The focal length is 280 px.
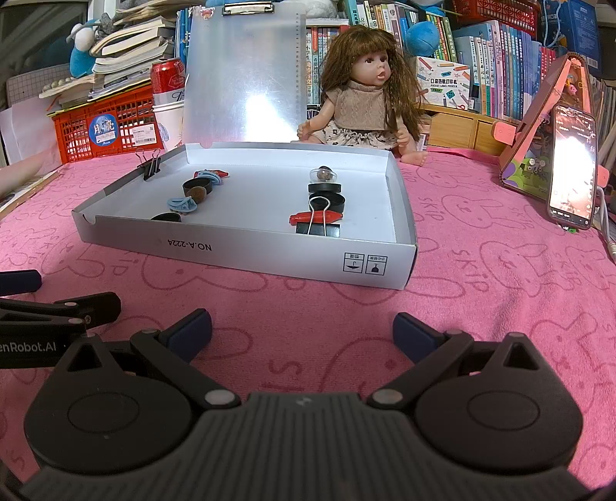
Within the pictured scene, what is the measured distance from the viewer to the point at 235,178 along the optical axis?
339mm

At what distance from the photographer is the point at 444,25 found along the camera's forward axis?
1.381 ft

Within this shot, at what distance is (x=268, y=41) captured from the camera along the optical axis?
43.4cm

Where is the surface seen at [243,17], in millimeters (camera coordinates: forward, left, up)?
(412, 117, 433)

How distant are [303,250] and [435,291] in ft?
0.32

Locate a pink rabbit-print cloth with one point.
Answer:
[481,308]

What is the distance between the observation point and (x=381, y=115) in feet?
1.39

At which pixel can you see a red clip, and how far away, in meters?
(316,218), 0.242 meters

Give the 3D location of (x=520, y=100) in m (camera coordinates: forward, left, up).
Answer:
(0.453, -0.493, 0.330)

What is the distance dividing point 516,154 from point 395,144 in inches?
7.90

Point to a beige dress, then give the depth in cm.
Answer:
(362,112), 43.1 cm

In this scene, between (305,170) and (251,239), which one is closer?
(251,239)

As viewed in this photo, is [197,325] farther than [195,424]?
Yes

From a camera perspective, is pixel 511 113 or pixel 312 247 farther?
pixel 511 113

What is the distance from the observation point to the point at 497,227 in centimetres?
26.1

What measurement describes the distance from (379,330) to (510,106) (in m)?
0.64

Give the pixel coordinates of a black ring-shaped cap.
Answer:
[186,187]

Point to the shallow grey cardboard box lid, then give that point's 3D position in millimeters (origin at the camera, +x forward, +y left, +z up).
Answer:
(246,247), at (185, 38, -1)

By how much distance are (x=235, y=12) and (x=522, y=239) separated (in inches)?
23.25

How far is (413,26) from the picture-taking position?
0.41 meters

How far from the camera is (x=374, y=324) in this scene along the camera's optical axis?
0.528 ft

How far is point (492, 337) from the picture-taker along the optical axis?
145 millimetres
